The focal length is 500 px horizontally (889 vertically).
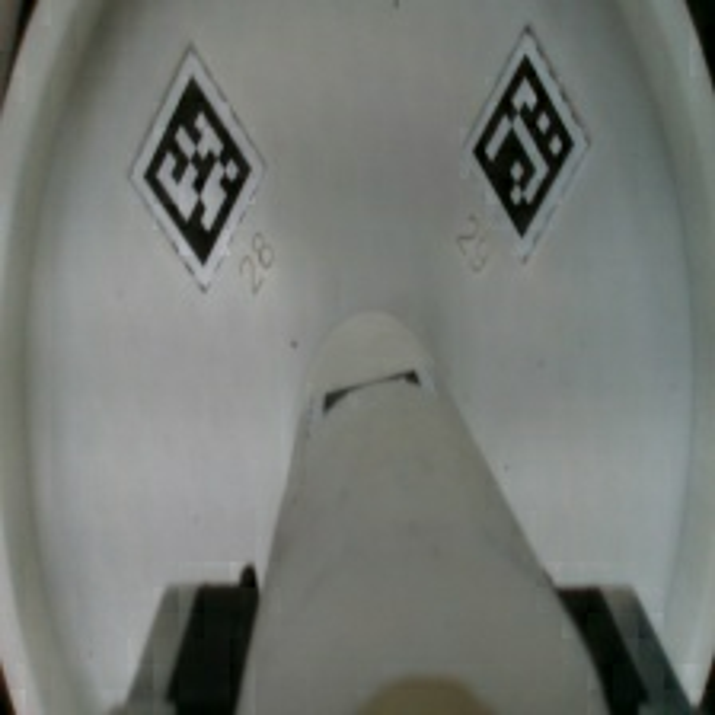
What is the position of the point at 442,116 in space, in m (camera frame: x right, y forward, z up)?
(0.022, 0.138, 0.036)

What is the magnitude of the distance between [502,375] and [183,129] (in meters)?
0.096

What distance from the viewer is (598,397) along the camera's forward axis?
0.486 feet

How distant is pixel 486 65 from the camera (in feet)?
0.451

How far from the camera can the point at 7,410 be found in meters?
0.132

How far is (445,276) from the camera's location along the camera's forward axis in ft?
0.467

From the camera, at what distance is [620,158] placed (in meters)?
0.142

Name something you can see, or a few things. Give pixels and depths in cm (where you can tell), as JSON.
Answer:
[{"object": "leg", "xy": [391, 512]}, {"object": "disc", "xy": [352, 193], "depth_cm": 13.9}]

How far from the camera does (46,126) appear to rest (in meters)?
0.126

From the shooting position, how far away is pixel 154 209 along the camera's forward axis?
0.446 ft

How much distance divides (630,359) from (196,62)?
130mm

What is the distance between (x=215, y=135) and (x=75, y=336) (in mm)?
49

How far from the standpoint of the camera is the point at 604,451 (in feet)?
0.491

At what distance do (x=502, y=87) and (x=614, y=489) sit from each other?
75 mm

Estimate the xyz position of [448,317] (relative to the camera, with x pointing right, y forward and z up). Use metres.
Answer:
(0.024, 0.144, 0.005)
